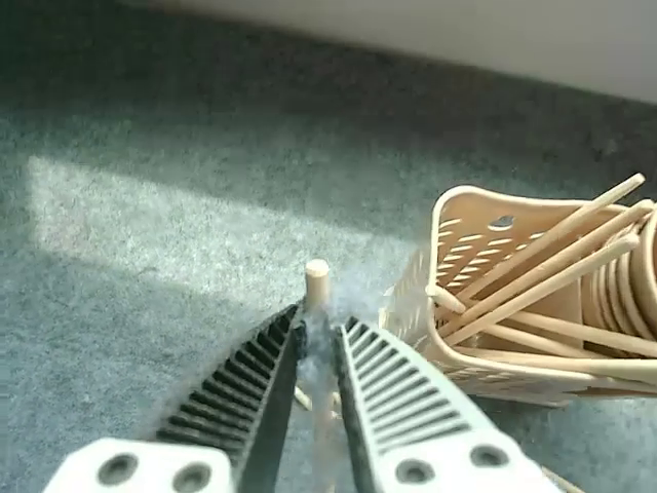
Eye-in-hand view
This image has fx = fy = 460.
I need the depth offset of the point at (208, 61) relative to the point at (38, 242), please.
[a] 6 cm [b] 4 cm [c] 2 cm
a

Quick check: how far is the point at (238, 456) from the point at (208, 61)?
[a] 57 cm [b] 20 cm [c] 40 cm [d] 29 cm
c

What's the spatial distance between the point at (208, 285) and the point at (46, 156)?
[a] 31 cm [b] 18 cm
b

